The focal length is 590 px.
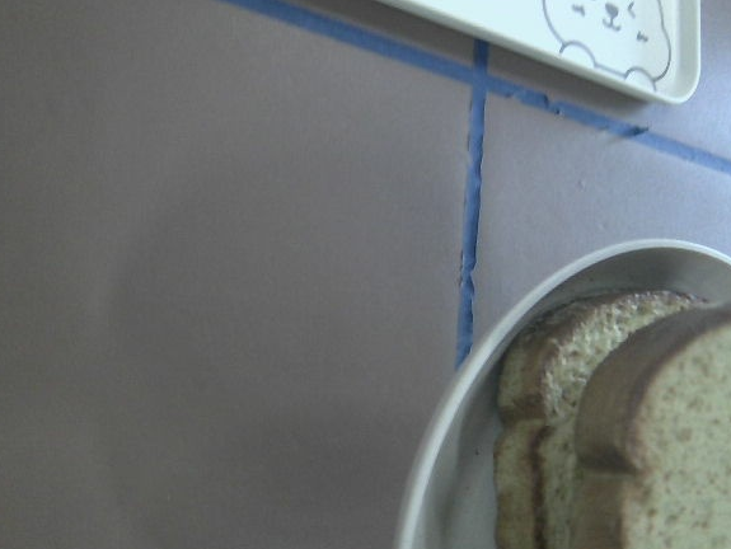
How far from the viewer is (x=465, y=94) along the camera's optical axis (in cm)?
33.7

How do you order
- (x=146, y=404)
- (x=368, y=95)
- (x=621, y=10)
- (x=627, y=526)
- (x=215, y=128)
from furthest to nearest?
(x=621, y=10) → (x=368, y=95) → (x=215, y=128) → (x=146, y=404) → (x=627, y=526)

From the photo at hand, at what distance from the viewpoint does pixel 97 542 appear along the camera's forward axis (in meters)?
0.230

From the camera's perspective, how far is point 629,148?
1.298 feet

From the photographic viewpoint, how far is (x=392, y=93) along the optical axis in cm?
31.5

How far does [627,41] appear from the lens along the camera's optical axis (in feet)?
1.298

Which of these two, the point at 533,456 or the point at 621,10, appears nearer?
the point at 533,456

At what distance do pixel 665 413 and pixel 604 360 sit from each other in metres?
0.022

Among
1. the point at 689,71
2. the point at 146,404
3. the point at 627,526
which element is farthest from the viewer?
the point at 689,71

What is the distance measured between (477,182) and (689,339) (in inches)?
7.72

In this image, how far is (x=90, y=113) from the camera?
0.809ft

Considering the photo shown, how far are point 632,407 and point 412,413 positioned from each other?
0.165 metres

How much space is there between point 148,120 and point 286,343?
4.60 inches

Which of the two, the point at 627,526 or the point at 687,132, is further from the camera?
the point at 687,132

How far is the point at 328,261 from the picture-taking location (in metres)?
0.290

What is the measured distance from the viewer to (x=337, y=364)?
28.6 cm

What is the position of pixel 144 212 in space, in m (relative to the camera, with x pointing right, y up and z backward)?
(-0.095, 0.026, -0.252)

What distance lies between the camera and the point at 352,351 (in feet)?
0.954

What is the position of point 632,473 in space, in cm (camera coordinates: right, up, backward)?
(6.5, -4.9, -14.5)

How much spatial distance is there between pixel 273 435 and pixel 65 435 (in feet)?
0.283

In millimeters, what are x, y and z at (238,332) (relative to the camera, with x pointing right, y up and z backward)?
(-57, -26, -265)

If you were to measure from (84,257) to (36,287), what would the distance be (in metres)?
0.022

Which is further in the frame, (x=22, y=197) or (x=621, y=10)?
(x=621, y=10)
